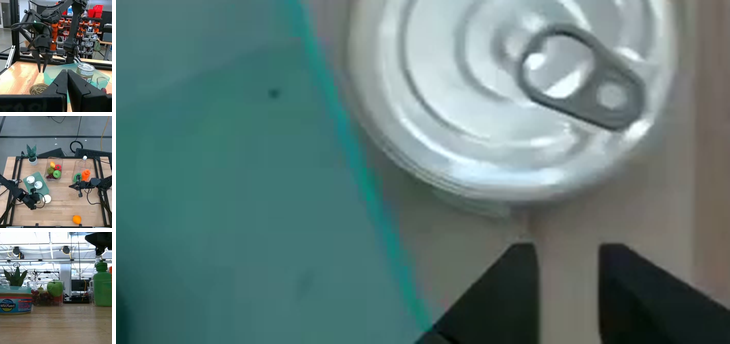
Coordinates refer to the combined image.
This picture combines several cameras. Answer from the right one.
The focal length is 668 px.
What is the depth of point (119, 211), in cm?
20.2
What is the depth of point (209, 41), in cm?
21.6
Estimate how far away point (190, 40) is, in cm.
21.7
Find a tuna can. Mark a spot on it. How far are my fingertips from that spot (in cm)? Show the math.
Where the fingertips would meet: at (565, 267), depth ≈ 11.0 cm
Tuna can: at (515, 41), depth ≈ 17.1 cm
Ahead = object depth - fingertip depth = 17.1 - 11.0 = 6.1 cm
Right of the fingertips ≈ -0.7 cm
Down from the fingertips ≈ -4.7 cm
Distance = √(ahead² + right² + down²) = √(6.1² + (-0.7)² + (-4.7)²) = 7.7 cm
